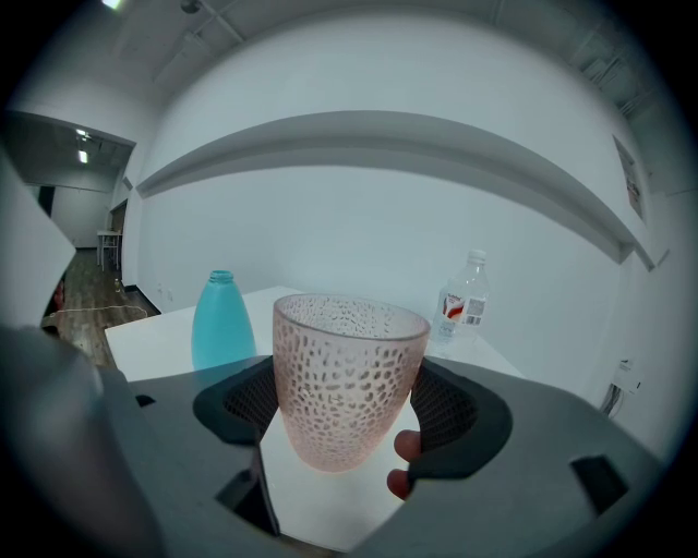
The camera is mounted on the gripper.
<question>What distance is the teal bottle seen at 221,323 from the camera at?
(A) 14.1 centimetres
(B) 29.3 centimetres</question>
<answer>(A) 14.1 centimetres</answer>
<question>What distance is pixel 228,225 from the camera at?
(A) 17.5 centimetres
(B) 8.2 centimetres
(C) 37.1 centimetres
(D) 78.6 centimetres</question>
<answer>(D) 78.6 centimetres</answer>
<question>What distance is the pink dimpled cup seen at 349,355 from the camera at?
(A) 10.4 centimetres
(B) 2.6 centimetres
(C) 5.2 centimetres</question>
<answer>(C) 5.2 centimetres</answer>
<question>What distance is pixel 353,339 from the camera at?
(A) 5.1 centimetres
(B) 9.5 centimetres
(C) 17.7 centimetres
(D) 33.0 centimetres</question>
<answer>(A) 5.1 centimetres</answer>
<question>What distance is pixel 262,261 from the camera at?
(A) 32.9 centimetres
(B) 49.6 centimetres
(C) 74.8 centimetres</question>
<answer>(C) 74.8 centimetres</answer>
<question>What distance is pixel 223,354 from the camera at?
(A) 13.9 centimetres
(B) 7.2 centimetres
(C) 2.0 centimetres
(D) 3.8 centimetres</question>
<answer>(A) 13.9 centimetres</answer>
